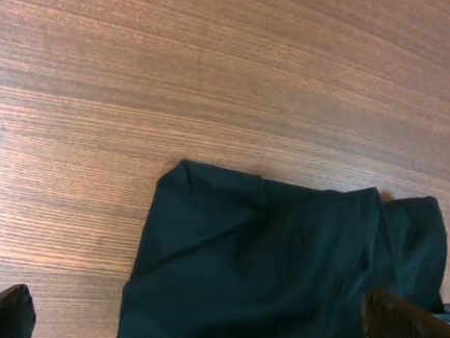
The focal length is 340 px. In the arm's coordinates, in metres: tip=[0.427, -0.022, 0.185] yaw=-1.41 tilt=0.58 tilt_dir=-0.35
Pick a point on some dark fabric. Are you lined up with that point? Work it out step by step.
Dark fabric: pixel (267, 252)
Spot straight below the gripper: (127, 231)
Gap right in the picture: about 0.126 m
Gap up in the picture: about -0.021 m
Picture right, in the arm's axes = (cos(yaw), sin(yaw)) = (cos(-1.41), sin(-1.41)) = (0.160, -0.987)
Picture up, in the arm's axes = (-sin(yaw), cos(yaw)) = (0.987, 0.160)
Move = gap right * picture right + gap up * picture up = 0.126 * (0.160, -0.987) + (-0.021) * (0.987, 0.160) = (-0.001, -0.128) m
New position = tip + move = (0.427, -0.022) + (-0.001, -0.128) = (0.426, -0.150) m
Length of the move = sqrt((-0.001)^2 + (-0.128)^2) = 0.128 m
Lined up (within 0.02 m)? 0.128 >= 0.02, so no
